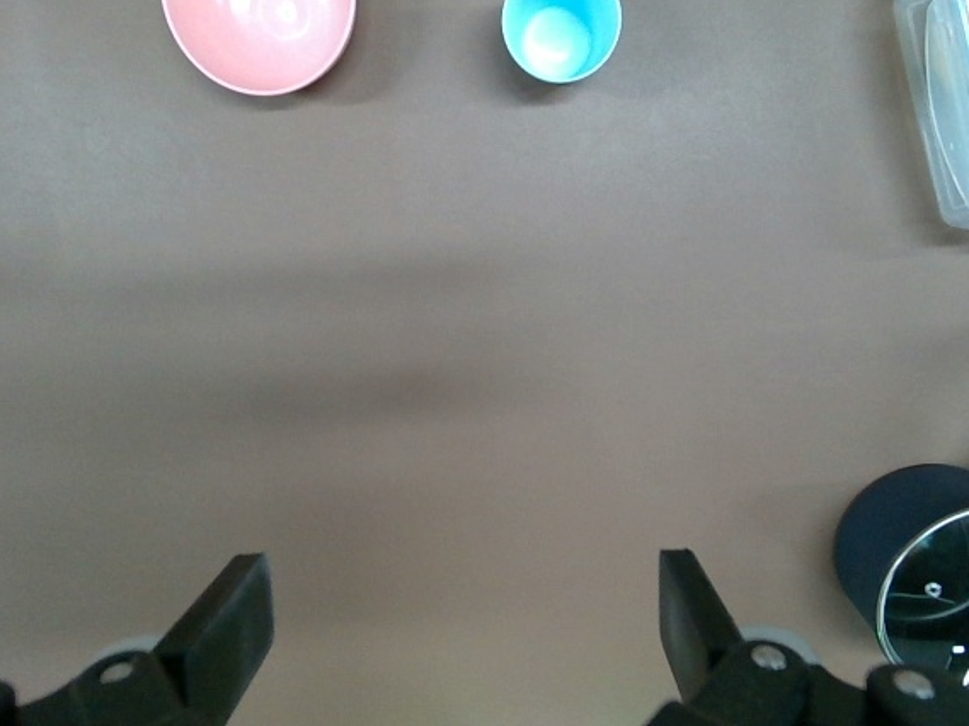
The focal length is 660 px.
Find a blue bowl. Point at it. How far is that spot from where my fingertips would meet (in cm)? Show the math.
Where the fingertips would meet: pixel (468, 559), depth ≈ 16.4 cm
Blue bowl: pixel (562, 5), depth ≈ 48.3 cm
Forward = object depth - fingertip depth = 48.3 - 16.4 = 31.9 cm
Right of the fingertips ≈ 4.8 cm
Down from the fingertips ≈ -29.1 cm
Total distance = √(forward² + right² + down²) = √(31.9² + 4.8² + (-29.1)²) = 43.4 cm
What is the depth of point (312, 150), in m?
0.52
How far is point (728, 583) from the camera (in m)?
0.59
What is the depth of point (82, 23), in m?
0.51
